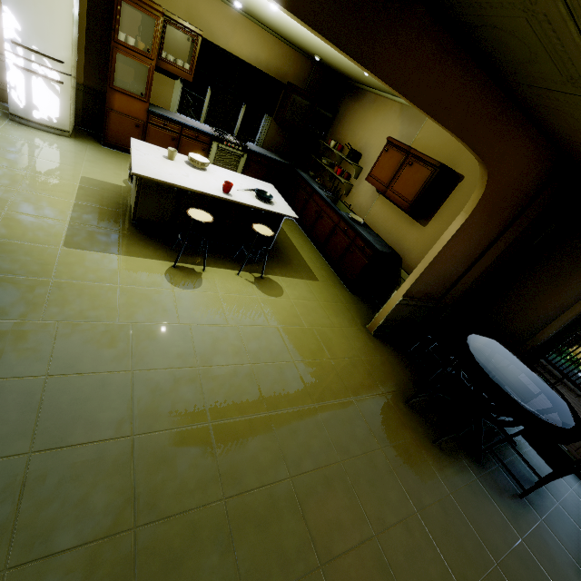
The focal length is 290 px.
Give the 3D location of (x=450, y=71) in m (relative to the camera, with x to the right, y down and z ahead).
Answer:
(1.10, -1.51, 2.00)

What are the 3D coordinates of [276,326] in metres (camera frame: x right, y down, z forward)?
(-0.16, 0.41, 3.35)

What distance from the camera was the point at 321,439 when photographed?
246 centimetres

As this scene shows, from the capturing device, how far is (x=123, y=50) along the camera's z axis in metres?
4.41

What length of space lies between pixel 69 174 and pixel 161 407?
3663mm

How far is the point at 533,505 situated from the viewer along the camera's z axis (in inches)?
115

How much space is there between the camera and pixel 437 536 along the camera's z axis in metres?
2.24

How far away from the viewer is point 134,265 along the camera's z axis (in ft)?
10.2

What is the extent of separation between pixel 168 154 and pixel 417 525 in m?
4.56

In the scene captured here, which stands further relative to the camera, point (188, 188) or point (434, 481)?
point (188, 188)

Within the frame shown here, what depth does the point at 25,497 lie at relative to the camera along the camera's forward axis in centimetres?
146

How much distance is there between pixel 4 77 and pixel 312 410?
22.2ft

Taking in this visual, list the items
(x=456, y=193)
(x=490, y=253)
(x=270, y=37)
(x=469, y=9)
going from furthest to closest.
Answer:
(x=270, y=37), (x=456, y=193), (x=490, y=253), (x=469, y=9)

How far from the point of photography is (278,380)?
2.74 m

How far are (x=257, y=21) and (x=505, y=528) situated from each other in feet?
25.8

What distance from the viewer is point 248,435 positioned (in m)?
2.21

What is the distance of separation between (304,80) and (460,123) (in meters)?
5.10

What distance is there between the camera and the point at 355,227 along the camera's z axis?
15.9ft

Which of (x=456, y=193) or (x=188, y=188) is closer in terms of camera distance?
(x=188, y=188)

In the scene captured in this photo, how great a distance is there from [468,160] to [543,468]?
3.98 m

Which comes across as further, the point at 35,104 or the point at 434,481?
the point at 35,104

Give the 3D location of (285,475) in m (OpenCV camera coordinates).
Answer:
(-0.04, 1.34, 2.10)

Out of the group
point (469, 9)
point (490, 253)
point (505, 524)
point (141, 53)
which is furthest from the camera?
point (141, 53)
